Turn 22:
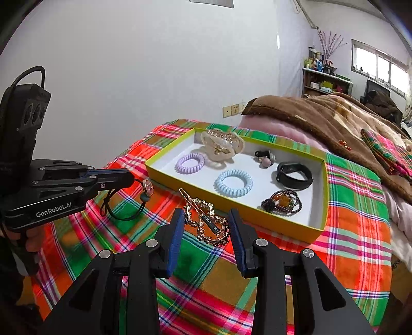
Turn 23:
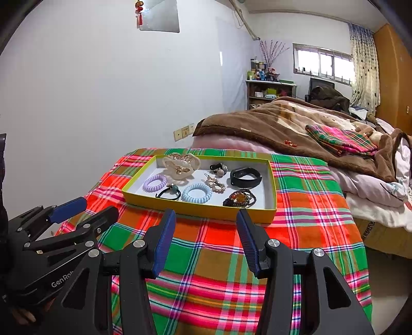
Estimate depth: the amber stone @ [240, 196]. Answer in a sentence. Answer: The camera is separated from the amber stone @ [240, 196] by 27.0 cm.
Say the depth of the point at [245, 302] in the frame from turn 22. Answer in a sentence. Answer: Looking through the camera, the point at [245, 302] in the frame from turn 22 is about 11.3 cm away.
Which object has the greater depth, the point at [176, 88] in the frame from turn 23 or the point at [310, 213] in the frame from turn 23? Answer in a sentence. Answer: Depth comparison of the point at [176, 88] in the frame from turn 23 and the point at [310, 213] in the frame from turn 23: the farther is the point at [176, 88] in the frame from turn 23.
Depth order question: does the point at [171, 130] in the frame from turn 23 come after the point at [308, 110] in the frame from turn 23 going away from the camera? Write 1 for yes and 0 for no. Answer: 1
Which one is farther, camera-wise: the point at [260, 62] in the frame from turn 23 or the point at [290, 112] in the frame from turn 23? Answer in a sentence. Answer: Comparing the point at [290, 112] in the frame from turn 23 and the point at [260, 62] in the frame from turn 23, the more distant object is the point at [260, 62] in the frame from turn 23.
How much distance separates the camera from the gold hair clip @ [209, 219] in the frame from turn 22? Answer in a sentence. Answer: The distance between the lens and the gold hair clip @ [209, 219] in the frame from turn 22 is 12.1 cm.
